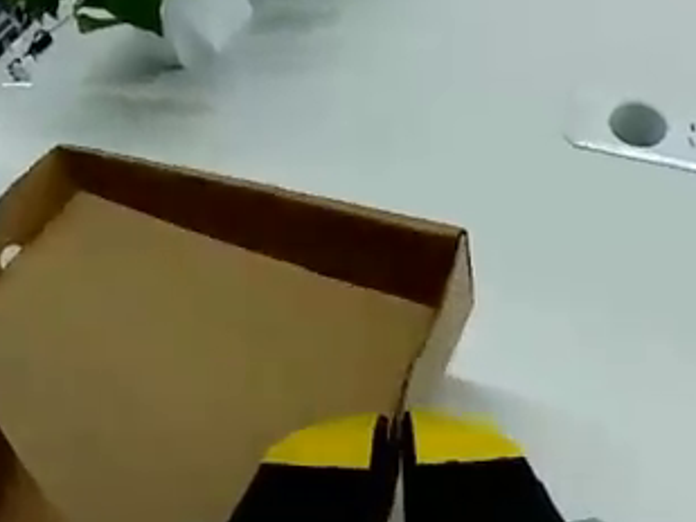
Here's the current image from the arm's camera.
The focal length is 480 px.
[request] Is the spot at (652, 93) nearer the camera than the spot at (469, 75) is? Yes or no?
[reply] yes
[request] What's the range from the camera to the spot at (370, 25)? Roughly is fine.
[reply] The depth is 41 cm.
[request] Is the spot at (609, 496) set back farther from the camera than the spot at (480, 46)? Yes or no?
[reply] no
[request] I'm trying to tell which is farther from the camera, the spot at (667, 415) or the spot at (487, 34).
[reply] It would be the spot at (487, 34).
